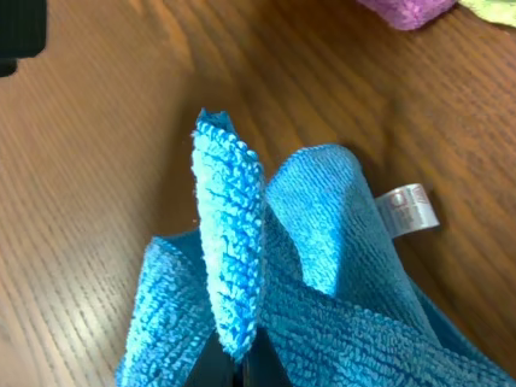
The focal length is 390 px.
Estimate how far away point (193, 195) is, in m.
0.221
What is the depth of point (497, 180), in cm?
19.0
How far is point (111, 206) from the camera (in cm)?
23.0
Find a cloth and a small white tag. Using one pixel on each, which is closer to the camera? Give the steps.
Cloth: pixel (373, 375), depth ≈ 9.9 cm
Small white tag: pixel (404, 205), depth ≈ 19.0 cm
Depths: 9.9 < 19.0
Closer to the camera: cloth
